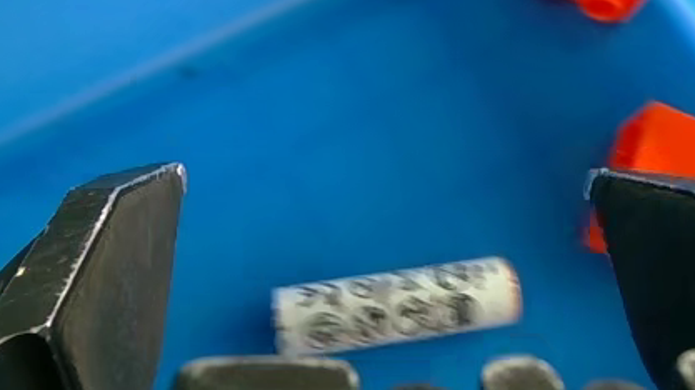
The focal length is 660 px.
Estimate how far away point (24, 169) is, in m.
0.145
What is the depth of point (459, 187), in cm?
14.7
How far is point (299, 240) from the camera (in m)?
0.142
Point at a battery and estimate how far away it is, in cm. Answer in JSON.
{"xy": [395, 304], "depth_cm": 12.7}
